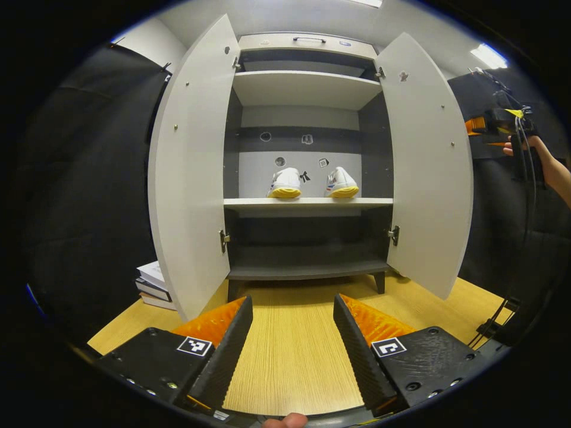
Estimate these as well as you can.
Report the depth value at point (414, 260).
14.8 inches.
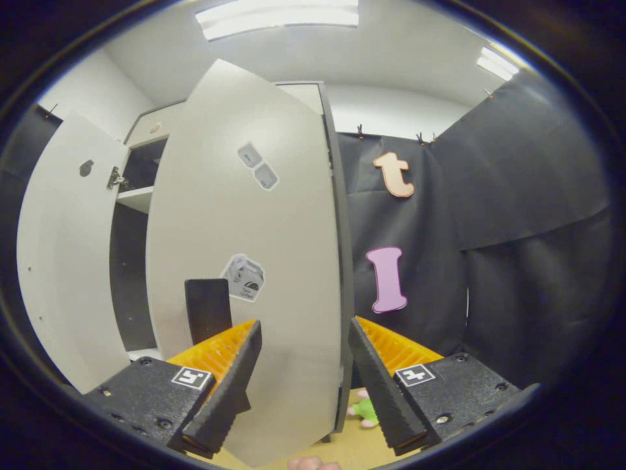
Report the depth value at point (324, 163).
12.7 inches.
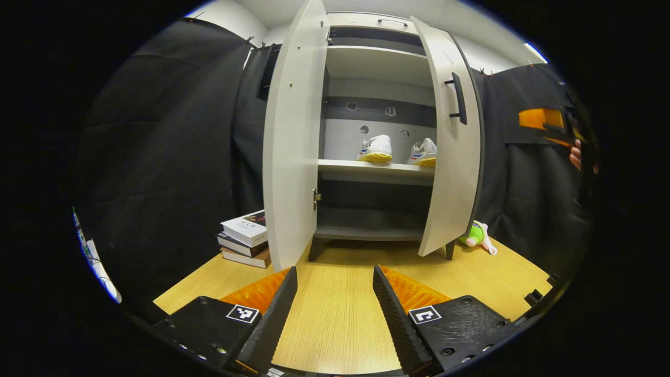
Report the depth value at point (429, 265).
18.6 inches.
